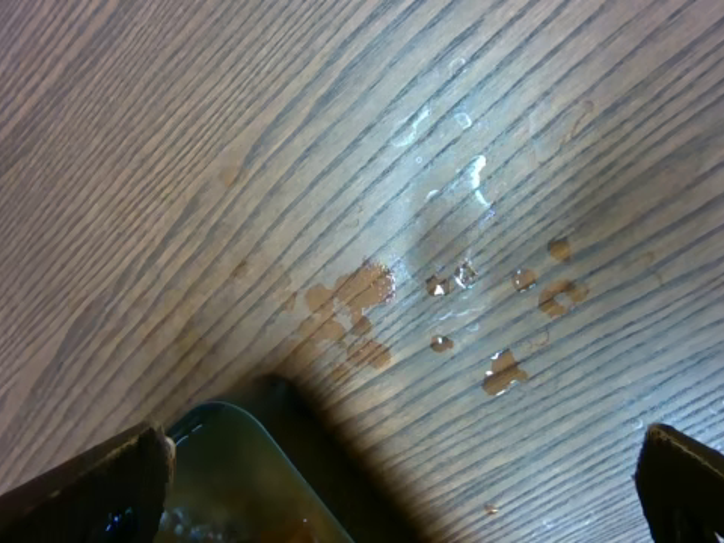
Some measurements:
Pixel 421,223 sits 0.210 m from the camera.
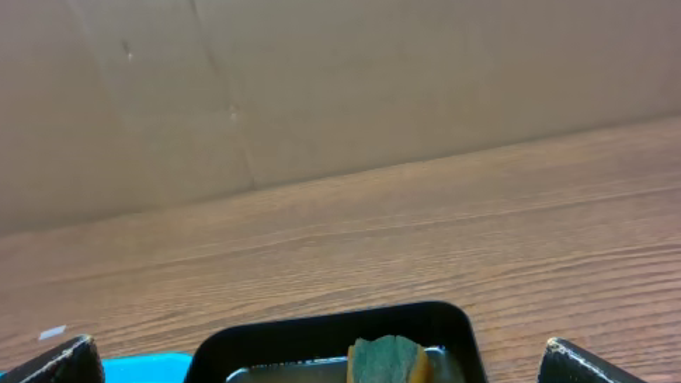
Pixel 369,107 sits 0.599 m from the camera.
